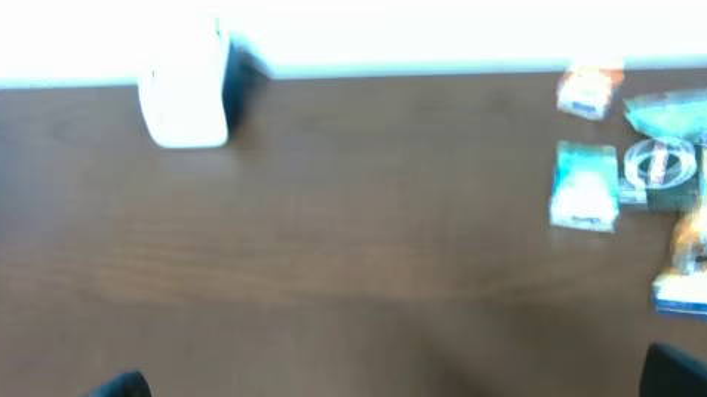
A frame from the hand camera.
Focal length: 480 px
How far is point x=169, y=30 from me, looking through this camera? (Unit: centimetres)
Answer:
55.8
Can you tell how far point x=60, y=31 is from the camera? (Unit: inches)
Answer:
25.0
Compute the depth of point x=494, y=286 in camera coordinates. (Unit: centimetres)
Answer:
37.4
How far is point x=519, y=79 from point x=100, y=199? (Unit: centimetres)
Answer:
49.1
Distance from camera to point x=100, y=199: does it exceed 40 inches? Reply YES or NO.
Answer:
NO
